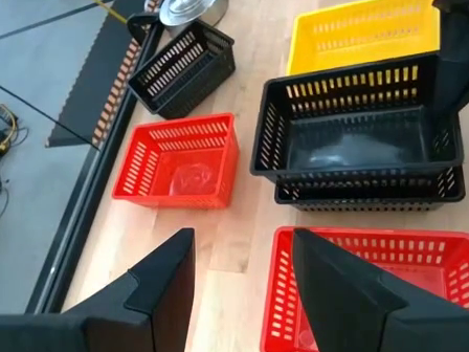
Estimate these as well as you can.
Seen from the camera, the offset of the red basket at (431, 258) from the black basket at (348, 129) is 3 centimetres to the right, 12 centimetres down and 9 centimetres back.
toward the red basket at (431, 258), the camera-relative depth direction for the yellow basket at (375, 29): closer
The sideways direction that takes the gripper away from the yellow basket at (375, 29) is left.
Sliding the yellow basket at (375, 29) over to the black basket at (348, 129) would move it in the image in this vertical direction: down.
